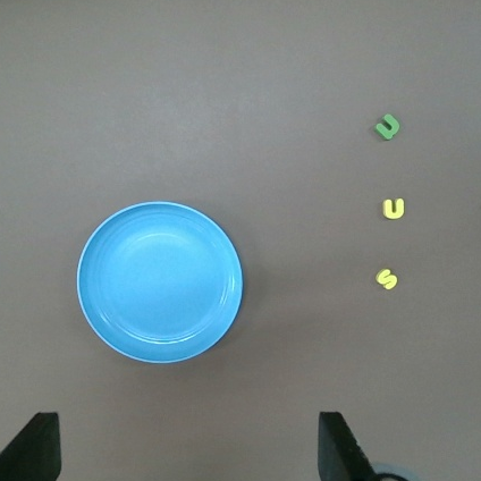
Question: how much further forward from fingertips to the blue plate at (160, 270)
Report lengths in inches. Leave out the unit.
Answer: 15.0

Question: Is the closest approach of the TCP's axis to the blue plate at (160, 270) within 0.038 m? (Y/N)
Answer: N

